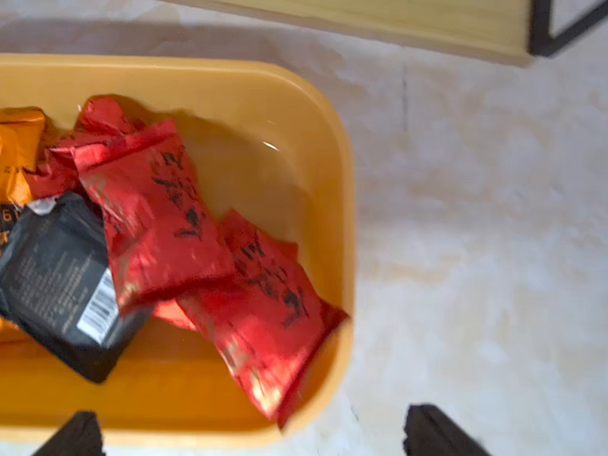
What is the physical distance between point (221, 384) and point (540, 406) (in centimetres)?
19.7

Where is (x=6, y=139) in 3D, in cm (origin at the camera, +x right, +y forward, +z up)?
(-17.1, 18.9, 4.8)

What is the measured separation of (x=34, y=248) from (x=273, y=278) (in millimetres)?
132

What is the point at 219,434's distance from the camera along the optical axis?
0.162 metres

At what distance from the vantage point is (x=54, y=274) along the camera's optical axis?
7.21 inches

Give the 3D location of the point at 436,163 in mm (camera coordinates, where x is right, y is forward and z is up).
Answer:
(84, 260, 40)

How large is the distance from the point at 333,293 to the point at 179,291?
75 millimetres

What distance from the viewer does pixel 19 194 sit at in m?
0.192

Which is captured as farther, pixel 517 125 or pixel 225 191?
pixel 517 125

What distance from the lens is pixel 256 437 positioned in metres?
0.162

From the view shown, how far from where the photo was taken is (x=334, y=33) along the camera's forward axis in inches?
10.16

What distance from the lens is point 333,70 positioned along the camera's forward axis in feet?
0.841

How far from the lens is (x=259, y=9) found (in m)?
0.244

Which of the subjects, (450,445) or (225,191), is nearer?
(450,445)

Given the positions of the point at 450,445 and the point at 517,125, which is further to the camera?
the point at 517,125

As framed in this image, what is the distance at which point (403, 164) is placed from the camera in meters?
0.256

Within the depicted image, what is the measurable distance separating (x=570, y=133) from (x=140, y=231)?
0.282 metres

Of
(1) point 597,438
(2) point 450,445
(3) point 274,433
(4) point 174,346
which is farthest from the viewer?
(1) point 597,438

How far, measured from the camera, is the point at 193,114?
200 millimetres

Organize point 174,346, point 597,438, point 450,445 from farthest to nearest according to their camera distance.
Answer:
point 597,438 > point 174,346 > point 450,445

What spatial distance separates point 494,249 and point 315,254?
0.402ft

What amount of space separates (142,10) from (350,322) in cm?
23.3

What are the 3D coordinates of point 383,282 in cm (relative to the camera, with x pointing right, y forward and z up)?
(4.8, 24.6, -3.2)
